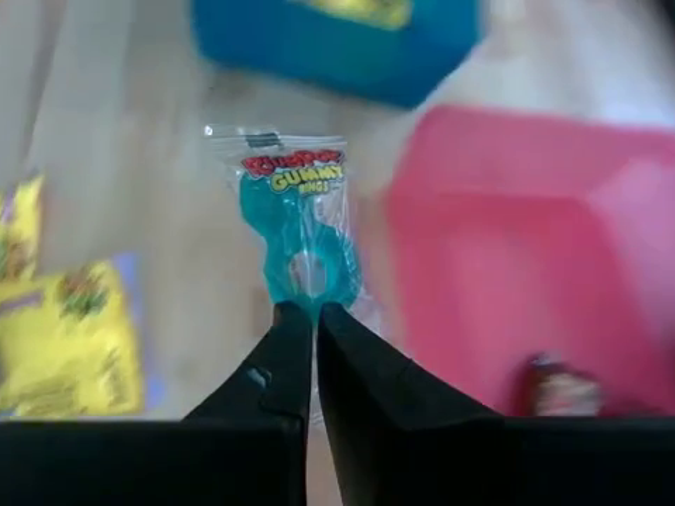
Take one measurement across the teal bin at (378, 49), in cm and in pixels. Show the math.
Actual size ≈ 16.8 cm
Opposite edges: (204, 54), (467, 54)
Apparent size = 467 − 204 = 263 px
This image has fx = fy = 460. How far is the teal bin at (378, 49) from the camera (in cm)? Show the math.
Distance from the camera = focal length × actual size ÷ apparent size = 460 × 16.8 ÷ 263 = 29.4 cm
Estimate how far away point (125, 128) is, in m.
0.279
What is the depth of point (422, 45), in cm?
27.4
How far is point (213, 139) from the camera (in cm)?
28.8
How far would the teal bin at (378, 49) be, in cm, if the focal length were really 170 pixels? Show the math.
Distance from the camera = focal length × actual size ÷ apparent size = 170 × 16.8 ÷ 263 = 10.9 cm
